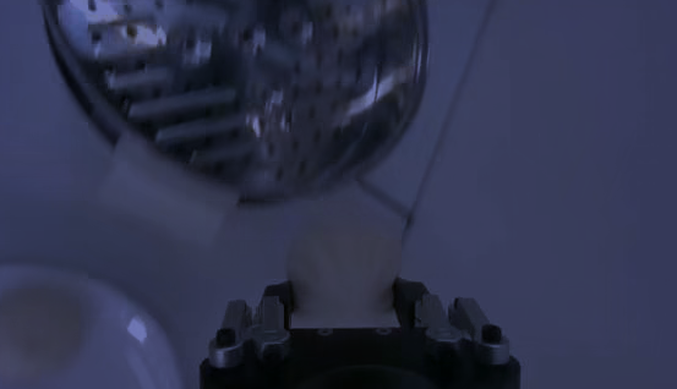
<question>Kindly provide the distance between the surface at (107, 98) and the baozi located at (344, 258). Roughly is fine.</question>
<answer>8 in.</answer>
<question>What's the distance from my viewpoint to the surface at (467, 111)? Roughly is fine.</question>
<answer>27 in.</answer>
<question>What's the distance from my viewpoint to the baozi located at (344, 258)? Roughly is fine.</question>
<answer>9 in.</answer>
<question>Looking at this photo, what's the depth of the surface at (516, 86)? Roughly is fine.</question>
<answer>29 in.</answer>
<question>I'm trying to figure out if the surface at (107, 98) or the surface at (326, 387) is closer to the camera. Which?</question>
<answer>The surface at (326, 387).</answer>
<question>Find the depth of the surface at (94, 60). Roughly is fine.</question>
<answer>11 in.</answer>
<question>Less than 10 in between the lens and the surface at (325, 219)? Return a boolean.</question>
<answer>False</answer>
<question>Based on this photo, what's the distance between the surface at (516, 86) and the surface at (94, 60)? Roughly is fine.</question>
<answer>27 in.</answer>
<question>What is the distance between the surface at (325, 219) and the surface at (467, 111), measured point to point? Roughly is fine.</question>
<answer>13 in.</answer>
